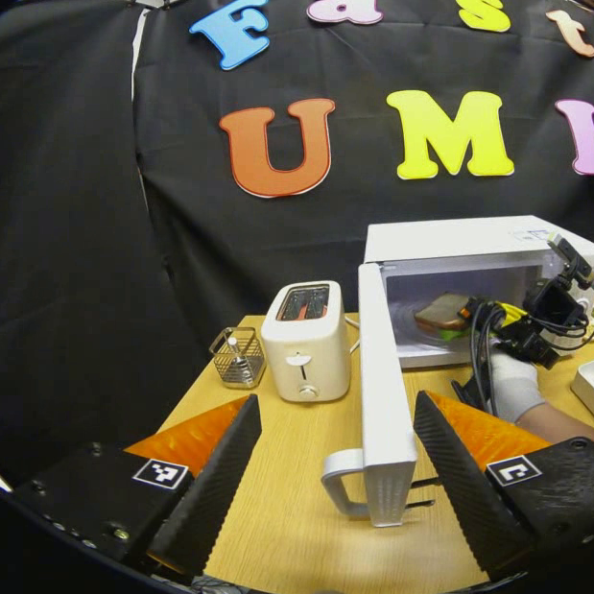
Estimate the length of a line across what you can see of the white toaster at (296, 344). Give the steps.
Actual size ≈ 12.2 cm
Opposite edges: (264, 349), (346, 337)
Size in pixels = √((346 − 264)² + (349 − 337)²) = 83 px
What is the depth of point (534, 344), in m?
0.30
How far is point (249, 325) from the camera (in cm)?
73.4
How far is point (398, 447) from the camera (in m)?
0.14
